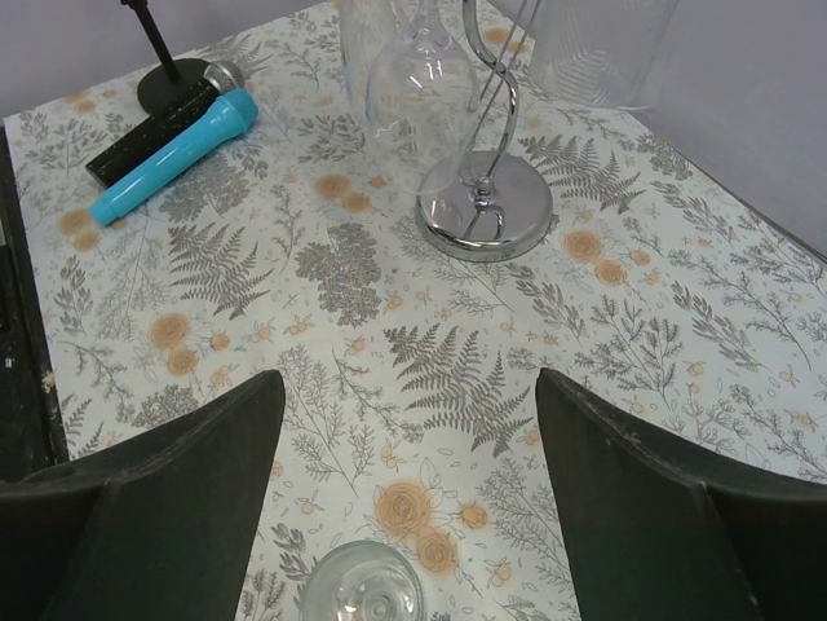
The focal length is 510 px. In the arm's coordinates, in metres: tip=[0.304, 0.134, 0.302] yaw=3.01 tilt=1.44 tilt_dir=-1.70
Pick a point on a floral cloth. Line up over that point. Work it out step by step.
Floral cloth: pixel (279, 258)
Spot straight below the gripper: (430, 541)
Offset right in the picture ≈ -0.157 m
Offset up in the picture ≈ 0.278 m
Picture right, in the arm's axes = (cos(yaw), sin(yaw)) = (cos(3.01), sin(3.01)) = (-0.991, 0.131)
Picture up, in the arm's axes = (-sin(yaw), cos(yaw)) = (-0.131, -0.991)
Move = offset right * picture right + offset up * picture up = -0.157 * (-0.991, 0.131) + 0.278 * (-0.131, -0.991) = (0.119, -0.296) m
Target = tip + move = (0.304, 0.134) + (0.119, -0.296) = (0.423, -0.162) m
Distance to move = sqrt(0.119^2 + (-0.296)^2) = 0.319 m
Lined up before moving (within 0.02 m)? 0.319 >= 0.02, so no
